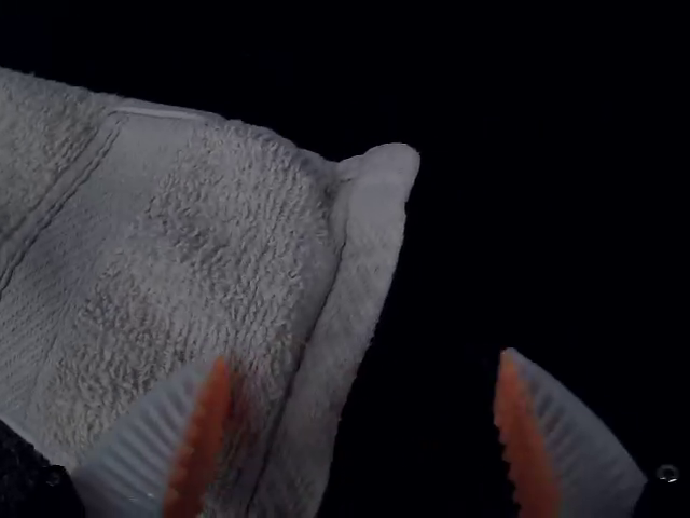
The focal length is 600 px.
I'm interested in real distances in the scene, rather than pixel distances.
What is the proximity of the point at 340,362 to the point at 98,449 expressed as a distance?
2.11 inches

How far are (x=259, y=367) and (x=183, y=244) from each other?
31mm

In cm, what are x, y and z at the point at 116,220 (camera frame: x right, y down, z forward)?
(-5.3, -1.1, 12.4)

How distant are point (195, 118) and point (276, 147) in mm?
25

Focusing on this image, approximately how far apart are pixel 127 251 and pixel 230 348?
0.032 meters

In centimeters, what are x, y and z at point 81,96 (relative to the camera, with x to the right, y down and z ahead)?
(-7.6, -4.9, 14.4)

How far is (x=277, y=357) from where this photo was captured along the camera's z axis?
0.378 ft

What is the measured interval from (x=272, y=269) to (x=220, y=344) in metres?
0.019

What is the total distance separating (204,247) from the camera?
0.122m

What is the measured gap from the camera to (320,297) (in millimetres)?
123

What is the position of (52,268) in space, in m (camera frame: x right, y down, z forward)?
(-0.067, 0.000, 0.118)

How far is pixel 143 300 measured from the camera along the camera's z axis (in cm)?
11.6

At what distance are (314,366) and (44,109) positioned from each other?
101mm

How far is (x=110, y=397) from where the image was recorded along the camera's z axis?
0.109m

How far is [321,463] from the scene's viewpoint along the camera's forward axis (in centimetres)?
11.4

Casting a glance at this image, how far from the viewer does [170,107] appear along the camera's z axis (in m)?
0.146

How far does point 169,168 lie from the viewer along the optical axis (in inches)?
5.24

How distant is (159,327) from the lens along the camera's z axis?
11.4cm
